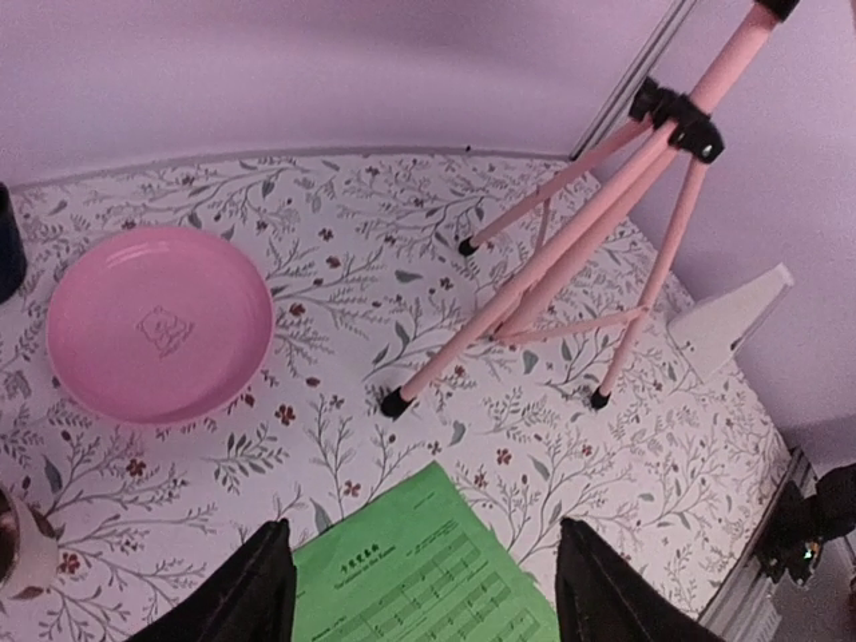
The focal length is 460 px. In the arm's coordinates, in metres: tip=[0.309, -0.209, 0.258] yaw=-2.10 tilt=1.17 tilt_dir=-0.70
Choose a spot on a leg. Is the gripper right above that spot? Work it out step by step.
Leg: at (685, 206)
Where the gripper would land: (293, 596)
Error right in the image ≈ 0.205 m
Error up in the image ≈ 0.229 m
Image right, in the arm's axes = (cos(yaw), sin(yaw)) = (cos(-2.10), sin(-2.10)) = (-0.505, -0.863)
Image up, in the arm's axes = (-sin(yaw), cos(yaw)) = (0.863, -0.505)
Move = error right × image right + error up × image up = 0.205 × (-0.505, -0.863) + 0.229 × (0.863, -0.505) = (0.094, -0.293) m
Target = tip + move = (0.309, -0.209) + (0.094, -0.293) = (0.403, -0.502) m
Length of the move = √(0.094² + (-0.293)²) = 0.308 m
Lined up (within 0.02 m)? 0.308 ≥ 0.02, so no
